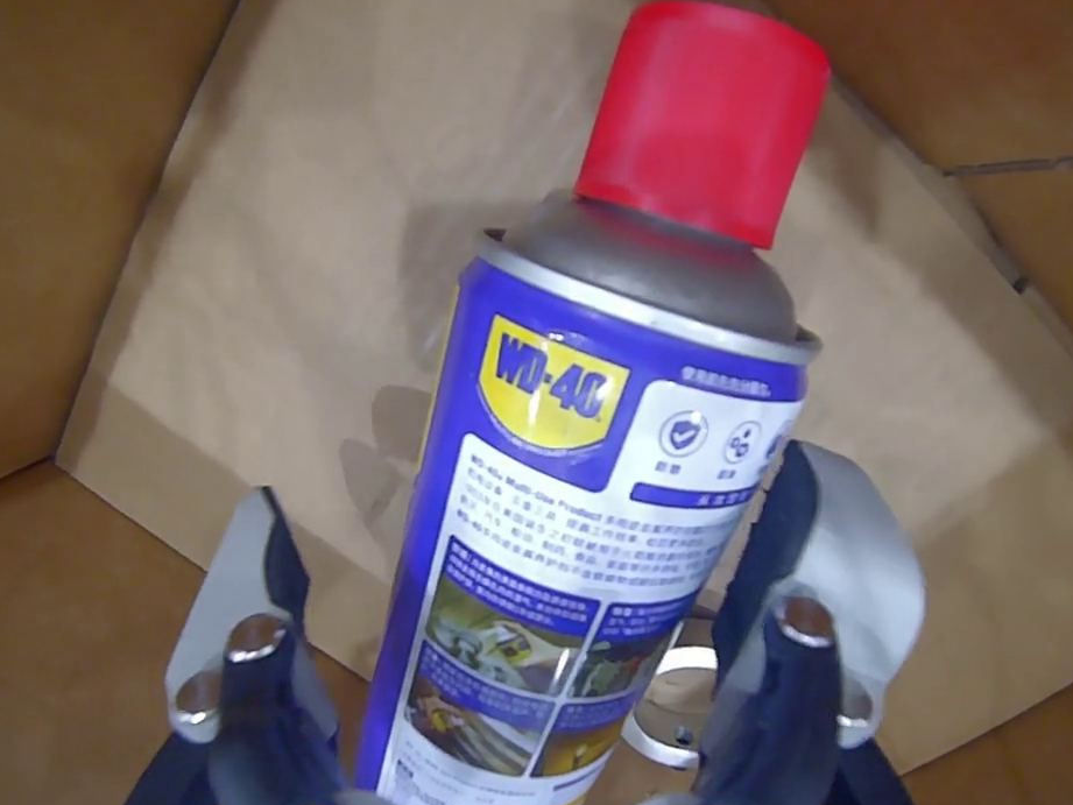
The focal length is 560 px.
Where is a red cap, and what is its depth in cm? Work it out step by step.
Location: (705, 124)
Edges: (675, 220), (738, 11)
Apparent size = sqrt((738 - 675)**2 + (220 - 11)**2) = 218 px
True size ~ 2.8 cm
Depth = focal length * true size / apparent size = 560 * 2.8 / 218 = 7.2 cm
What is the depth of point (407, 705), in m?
0.116
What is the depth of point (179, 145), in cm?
12.9
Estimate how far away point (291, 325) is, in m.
0.146
